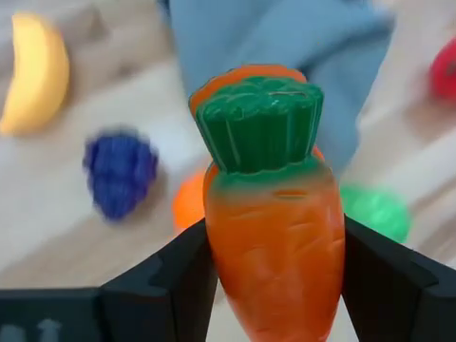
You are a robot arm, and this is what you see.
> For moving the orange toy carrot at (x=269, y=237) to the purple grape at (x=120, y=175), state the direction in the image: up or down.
up
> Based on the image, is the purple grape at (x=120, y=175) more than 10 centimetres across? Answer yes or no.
No.
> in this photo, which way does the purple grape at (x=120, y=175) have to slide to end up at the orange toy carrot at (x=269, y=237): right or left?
right
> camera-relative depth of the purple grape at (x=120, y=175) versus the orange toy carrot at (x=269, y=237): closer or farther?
farther
